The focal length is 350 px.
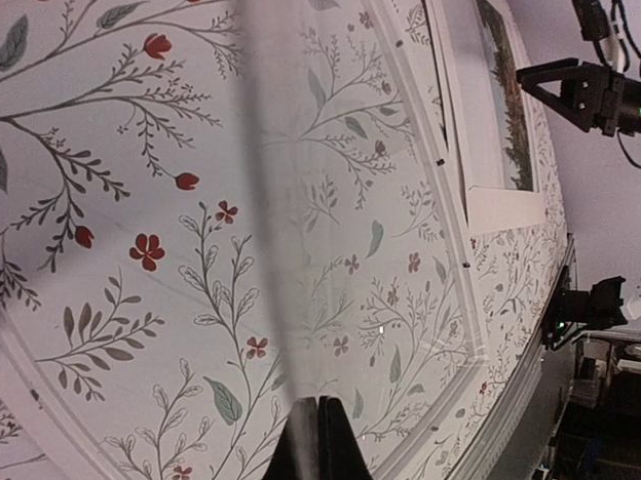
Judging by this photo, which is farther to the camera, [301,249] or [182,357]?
[301,249]

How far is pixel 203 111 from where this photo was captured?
166 millimetres

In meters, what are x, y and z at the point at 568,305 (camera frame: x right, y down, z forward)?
(0.462, 0.123, 0.533)

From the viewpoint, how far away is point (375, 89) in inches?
9.68

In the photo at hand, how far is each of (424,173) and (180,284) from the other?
0.212 m

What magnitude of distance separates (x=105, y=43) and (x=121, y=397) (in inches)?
6.81

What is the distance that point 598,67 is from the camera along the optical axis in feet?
0.732

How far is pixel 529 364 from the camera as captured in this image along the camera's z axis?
484 millimetres

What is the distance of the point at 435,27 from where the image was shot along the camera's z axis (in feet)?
0.992

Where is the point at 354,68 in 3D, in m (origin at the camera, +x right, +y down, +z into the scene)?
(0.025, -0.125, 0.232)

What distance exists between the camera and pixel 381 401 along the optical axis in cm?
25.1

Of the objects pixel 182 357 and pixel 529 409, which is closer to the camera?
pixel 182 357

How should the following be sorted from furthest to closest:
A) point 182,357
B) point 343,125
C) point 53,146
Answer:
point 343,125, point 182,357, point 53,146

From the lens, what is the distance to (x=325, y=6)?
0.216m

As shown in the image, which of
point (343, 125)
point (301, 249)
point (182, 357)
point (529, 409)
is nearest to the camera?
point (182, 357)

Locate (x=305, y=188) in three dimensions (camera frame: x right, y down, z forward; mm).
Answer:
(-9, -31, 206)

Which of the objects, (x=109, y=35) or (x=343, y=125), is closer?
(x=109, y=35)

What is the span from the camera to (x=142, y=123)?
14.6 cm

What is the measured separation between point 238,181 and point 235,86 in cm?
5.4

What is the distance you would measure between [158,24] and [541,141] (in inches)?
24.42

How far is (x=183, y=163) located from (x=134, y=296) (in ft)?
0.225

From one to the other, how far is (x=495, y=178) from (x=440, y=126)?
12.5 centimetres

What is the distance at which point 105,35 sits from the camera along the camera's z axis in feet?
0.425
